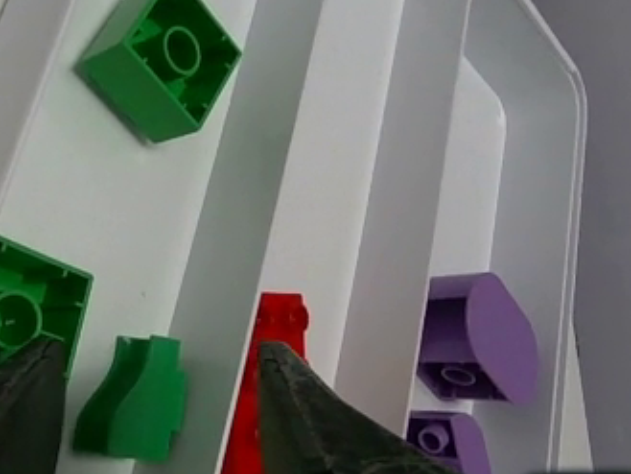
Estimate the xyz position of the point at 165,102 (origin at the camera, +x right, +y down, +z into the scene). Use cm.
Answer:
(-3.9, -3.5, 19.6)

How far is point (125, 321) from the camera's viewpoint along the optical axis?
0.662 ft

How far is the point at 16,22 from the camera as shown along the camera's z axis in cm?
17.3

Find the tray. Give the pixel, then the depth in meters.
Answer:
(248,189), 0.222 meters

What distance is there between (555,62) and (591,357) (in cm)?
22.7

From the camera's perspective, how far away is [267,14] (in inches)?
10.02

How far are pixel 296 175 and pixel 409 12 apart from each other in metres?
0.11

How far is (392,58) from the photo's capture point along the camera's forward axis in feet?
1.08

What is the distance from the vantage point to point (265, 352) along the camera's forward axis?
0.450 ft

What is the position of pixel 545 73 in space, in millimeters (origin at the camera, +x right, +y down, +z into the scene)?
(108, -77, 385)

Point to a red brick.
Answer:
(246, 434)

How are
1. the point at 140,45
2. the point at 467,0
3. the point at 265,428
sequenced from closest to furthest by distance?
the point at 265,428 < the point at 140,45 < the point at 467,0

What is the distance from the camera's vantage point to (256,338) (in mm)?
213

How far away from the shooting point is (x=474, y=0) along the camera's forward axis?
1.137ft

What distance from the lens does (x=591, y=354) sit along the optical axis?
1.717 feet

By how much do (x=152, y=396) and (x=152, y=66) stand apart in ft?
0.28

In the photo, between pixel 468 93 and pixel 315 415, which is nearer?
pixel 315 415

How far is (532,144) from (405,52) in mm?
104

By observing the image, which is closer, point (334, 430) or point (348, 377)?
point (334, 430)
